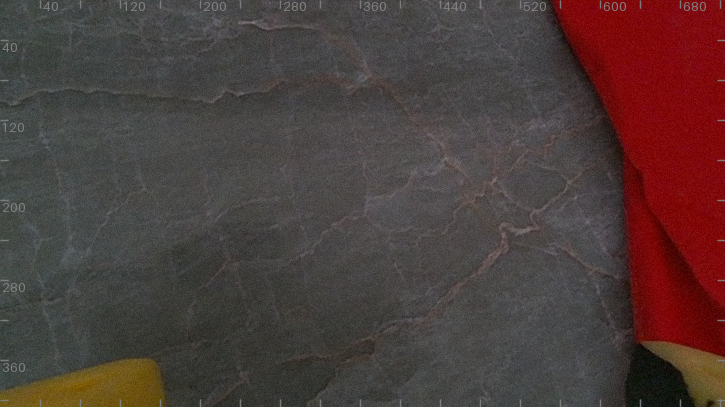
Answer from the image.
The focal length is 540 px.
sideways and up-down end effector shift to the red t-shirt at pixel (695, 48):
4.2 in to the right and 1.1 in up
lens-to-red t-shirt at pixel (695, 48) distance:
7.5 in
